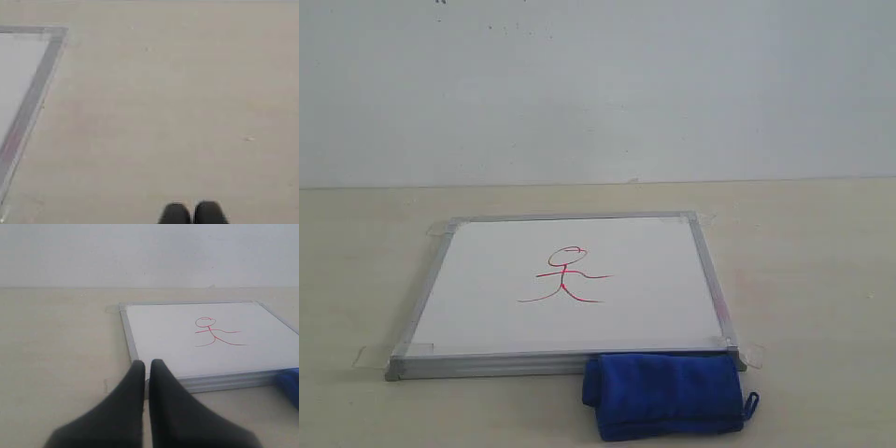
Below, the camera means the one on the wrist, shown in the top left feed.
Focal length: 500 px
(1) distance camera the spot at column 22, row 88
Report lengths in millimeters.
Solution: 496 mm
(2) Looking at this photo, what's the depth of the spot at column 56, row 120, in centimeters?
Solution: 45.2 cm
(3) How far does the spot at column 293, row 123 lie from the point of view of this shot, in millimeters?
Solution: 436 mm
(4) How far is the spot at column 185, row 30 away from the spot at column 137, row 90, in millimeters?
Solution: 140 mm
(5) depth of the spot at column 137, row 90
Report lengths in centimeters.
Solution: 48.9 cm
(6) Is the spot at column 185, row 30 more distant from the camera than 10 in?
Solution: yes
